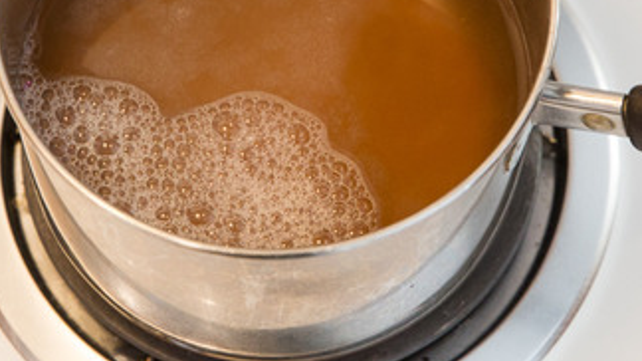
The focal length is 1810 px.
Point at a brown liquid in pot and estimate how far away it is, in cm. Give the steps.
Location: (272, 46)
Endpoints: (30, 46), (522, 58)
Size in pixels = sqrt((522 - 30)**2 + (58 - 46)**2) = 492 px
Physical size ~ 15.4 cm
Depth = focal length * physical size / size in pixels = 1810 * 15.4 / 492 = 56.7 cm
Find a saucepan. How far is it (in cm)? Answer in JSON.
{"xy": [464, 215], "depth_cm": 50.7}
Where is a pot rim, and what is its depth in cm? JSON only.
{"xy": [375, 233], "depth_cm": 46.4}
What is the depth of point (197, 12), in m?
0.57
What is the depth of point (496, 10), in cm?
57.6
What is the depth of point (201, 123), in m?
0.55
